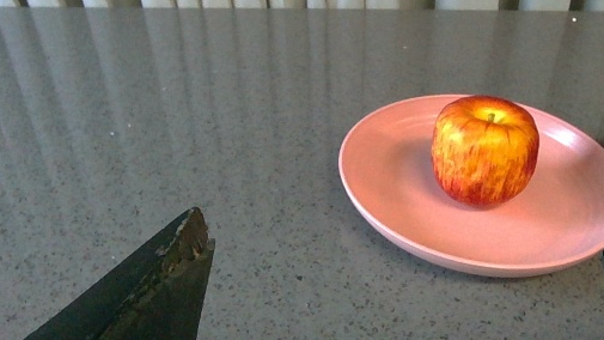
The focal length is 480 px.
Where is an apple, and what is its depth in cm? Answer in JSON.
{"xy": [484, 143], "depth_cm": 28.9}
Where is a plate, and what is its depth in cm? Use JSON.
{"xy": [545, 229], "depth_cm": 30.7}
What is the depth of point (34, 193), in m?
0.34
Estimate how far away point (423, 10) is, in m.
0.73
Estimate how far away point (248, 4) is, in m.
0.72
